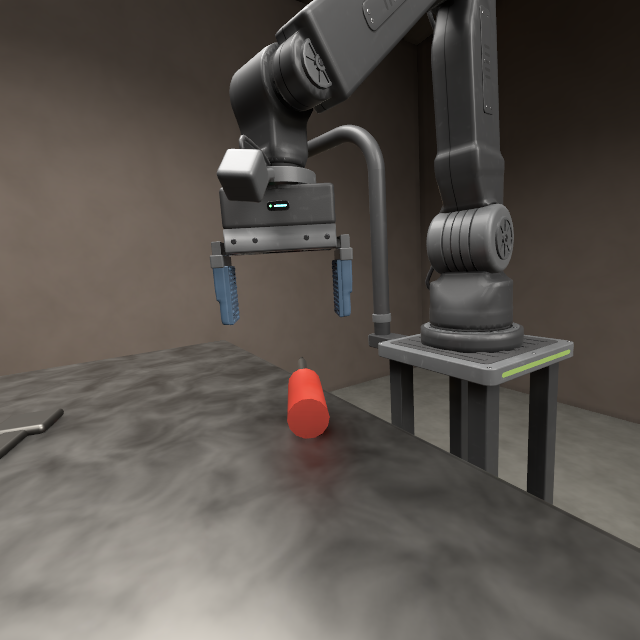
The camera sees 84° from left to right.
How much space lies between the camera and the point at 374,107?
2.85 m

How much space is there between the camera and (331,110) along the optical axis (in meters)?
2.65

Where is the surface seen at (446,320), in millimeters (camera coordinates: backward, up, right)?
(-466, -1, 168)

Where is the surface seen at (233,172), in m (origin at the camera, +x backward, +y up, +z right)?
(-0.206, 0.087, -0.051)

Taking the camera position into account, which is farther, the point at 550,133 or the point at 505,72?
the point at 505,72

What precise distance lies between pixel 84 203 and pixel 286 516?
2261 millimetres

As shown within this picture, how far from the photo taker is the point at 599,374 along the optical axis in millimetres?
2193

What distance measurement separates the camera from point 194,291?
7.435ft

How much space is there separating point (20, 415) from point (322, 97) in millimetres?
427

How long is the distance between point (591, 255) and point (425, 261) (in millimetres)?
1309

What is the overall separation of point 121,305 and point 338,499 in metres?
2.19

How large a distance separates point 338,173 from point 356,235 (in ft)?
1.63

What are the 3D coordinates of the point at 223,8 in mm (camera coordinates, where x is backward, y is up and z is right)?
(-2191, 1943, -602)

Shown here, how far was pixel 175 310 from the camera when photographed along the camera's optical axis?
2.22 m

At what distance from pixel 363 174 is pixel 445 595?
3.02 m

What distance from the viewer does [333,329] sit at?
9.379 ft

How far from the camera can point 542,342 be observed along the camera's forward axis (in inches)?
18.55

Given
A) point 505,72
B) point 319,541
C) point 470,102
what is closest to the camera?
point 319,541

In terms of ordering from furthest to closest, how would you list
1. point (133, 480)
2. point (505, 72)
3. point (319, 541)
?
1. point (505, 72)
2. point (133, 480)
3. point (319, 541)

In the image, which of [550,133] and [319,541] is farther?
[550,133]

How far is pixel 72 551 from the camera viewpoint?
0.19 metres

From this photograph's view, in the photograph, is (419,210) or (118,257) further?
(419,210)

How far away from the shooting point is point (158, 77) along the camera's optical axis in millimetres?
2045
